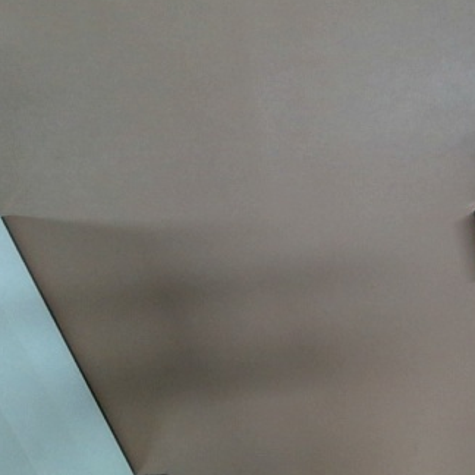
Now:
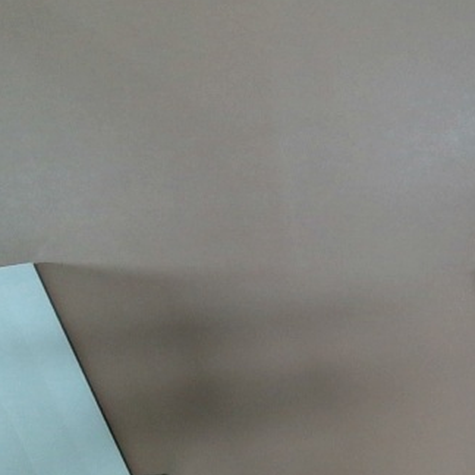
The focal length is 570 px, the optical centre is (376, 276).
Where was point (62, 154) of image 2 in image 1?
[26, 101]
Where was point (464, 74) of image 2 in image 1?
[448, 15]
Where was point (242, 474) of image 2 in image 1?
[225, 428]
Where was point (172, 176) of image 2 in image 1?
[144, 124]
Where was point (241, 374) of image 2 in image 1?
[221, 329]
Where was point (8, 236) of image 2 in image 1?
out of view
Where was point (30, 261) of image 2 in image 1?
out of view
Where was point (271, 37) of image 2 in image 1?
out of view
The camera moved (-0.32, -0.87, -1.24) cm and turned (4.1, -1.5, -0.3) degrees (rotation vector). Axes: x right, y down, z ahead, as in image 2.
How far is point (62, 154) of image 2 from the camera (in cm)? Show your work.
Same point in image 1: (26, 101)
Lens distortion: small
Corrected for the turn = (26, 101) rotated by (-4.1, 1.5, 0.3) degrees = (53, 145)
Parallax in x = 53 − 62 = -9 px, too small to triangulate
Estimated depth ≈ 63.7 cm
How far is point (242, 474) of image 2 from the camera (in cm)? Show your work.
Same point in image 1: (225, 428)
Lens distortion: small
Corrected for the turn = (225, 428) rotated by (-4.1, 1.5, 0.3) degrees = (237, 471)
Parallax in x = 237 − 242 = -5 px, too small to triangulate
Estimated depth ≈ 68.4 cm
